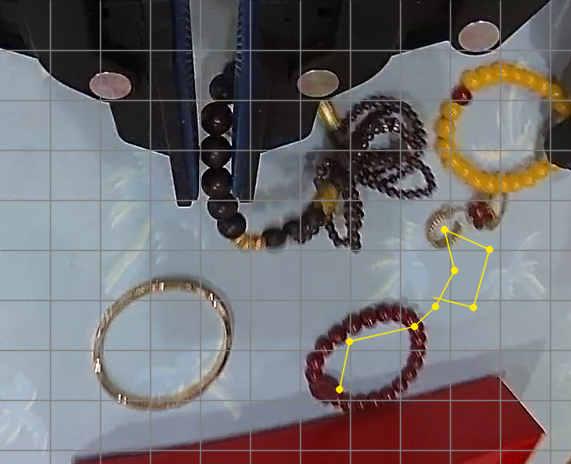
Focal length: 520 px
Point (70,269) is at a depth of 17 cm.
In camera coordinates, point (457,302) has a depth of 24 cm.
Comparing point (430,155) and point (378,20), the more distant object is point (430,155).
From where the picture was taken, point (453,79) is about 19 cm away.
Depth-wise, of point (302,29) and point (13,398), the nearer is point (302,29).
